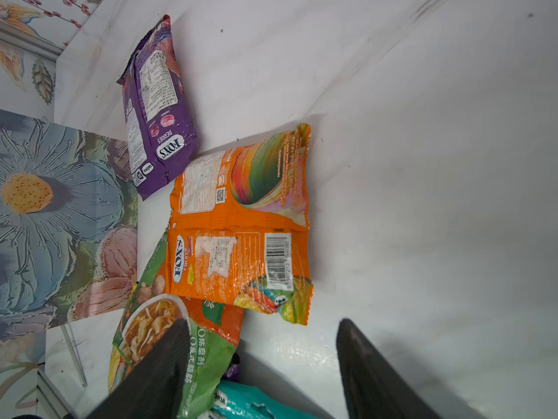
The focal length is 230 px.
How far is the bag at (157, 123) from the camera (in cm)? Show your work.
Physical size: about 16.1 cm
Edge pixels: (141, 40), (169, 181)
Size in pixels = sqrt((169 - 141)^2 + (181 - 40)^2) = 144 px
Depth = focal length * physical size / size in pixels = 230 * 16.1 / 144 = 25.7 cm
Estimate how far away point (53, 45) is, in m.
0.601
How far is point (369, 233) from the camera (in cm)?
15.2
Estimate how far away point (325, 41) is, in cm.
17.8
